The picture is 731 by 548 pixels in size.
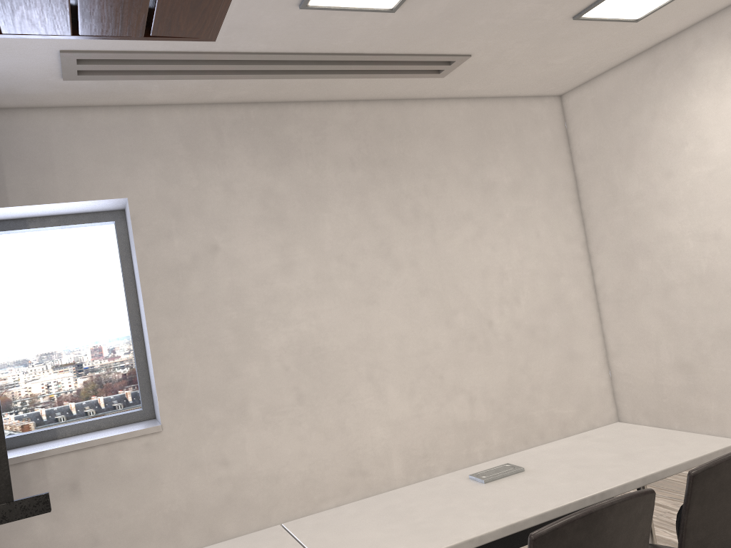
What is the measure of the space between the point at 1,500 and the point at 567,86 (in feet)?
15.7

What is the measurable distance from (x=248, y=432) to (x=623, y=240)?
3203mm

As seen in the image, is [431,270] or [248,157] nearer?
[248,157]

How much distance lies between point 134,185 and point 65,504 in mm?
1933

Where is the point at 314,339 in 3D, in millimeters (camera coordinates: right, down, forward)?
(-349, 445, 4326)

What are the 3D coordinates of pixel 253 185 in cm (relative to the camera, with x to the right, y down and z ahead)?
(-76, -60, 427)

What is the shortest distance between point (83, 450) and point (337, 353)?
5.51ft

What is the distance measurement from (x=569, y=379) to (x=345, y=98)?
9.33 ft

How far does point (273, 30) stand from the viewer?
3.28m

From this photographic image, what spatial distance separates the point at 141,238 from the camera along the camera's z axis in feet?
13.0

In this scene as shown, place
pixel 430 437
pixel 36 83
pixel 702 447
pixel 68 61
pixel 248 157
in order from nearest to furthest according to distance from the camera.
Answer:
pixel 702 447 → pixel 68 61 → pixel 36 83 → pixel 248 157 → pixel 430 437

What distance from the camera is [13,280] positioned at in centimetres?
403

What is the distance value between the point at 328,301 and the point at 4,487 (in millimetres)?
2178

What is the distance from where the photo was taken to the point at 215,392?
4032 mm

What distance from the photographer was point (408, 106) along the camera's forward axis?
481 centimetres

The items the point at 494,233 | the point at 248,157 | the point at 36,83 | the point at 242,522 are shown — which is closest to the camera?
the point at 36,83

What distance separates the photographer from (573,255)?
17.4ft

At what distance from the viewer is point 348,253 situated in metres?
4.49

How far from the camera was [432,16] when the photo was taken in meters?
3.42

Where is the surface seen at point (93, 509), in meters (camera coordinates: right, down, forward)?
(-1.58, 1.37, 3.69)

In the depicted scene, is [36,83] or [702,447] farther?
[36,83]

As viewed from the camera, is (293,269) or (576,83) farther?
(576,83)

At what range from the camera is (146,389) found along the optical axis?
166 inches
